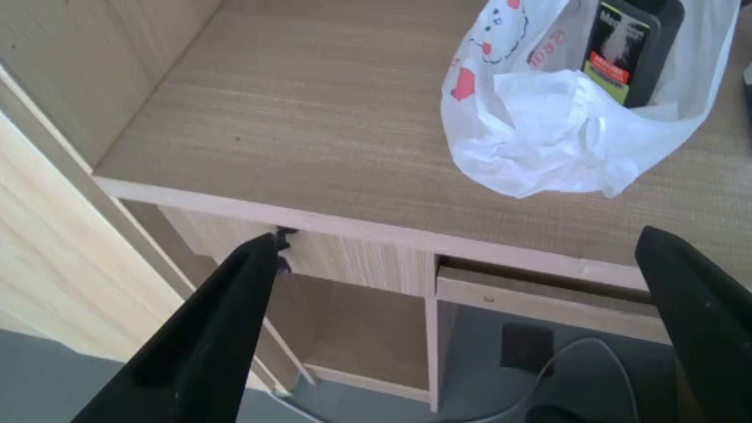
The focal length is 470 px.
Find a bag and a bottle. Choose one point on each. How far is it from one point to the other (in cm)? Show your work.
Bag: at (543, 135), depth ≈ 27.5 cm
Bottle: at (635, 23), depth ≈ 35.1 cm
Difference across the image ≈ 14.2 cm
Depth difference = 35.1 - 27.5 = 7.6 cm
Straight-line distance = sqrt(difference across the image^2 + depth difference^2) = sqrt(14.2^2 + 7.6^2) = 16.1 cm
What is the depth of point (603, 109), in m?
0.256
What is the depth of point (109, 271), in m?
0.542
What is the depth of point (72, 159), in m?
0.389
